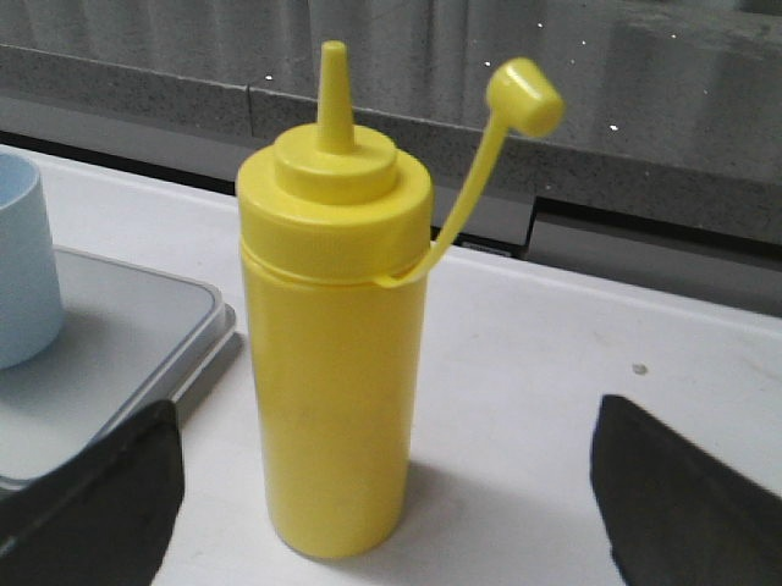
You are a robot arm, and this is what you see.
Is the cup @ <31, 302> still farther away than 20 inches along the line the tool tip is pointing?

No

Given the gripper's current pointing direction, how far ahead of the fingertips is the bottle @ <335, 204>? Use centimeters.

Looks like 6.9 centimeters.

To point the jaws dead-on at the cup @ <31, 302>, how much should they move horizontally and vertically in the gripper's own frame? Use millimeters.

To center the cup @ <31, 302> on the tool axis, the gripper moves 166 millimeters to the left and 36 millimeters down.

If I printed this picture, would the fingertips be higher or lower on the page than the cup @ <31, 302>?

In the picture, the fingertips appear lower than the cup @ <31, 302>.

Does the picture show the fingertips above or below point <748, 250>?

The fingertips appear below point <748, 250> in the picture.

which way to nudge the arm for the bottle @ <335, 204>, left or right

Left, no doubt.

